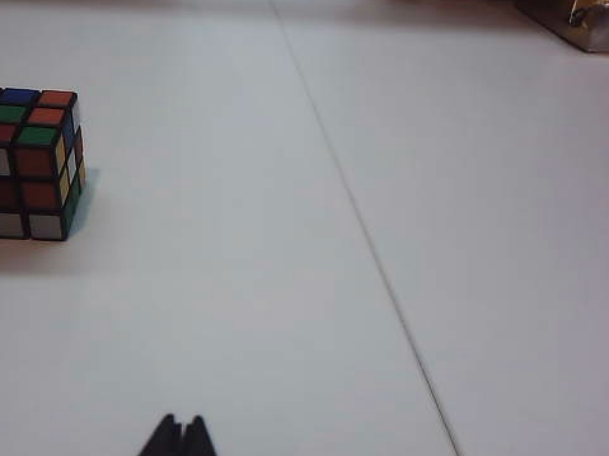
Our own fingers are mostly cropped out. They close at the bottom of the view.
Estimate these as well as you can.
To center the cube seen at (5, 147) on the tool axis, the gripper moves 4.0 in to the left and 1.2 in down.
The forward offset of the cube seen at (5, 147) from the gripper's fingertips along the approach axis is 7.0 in.
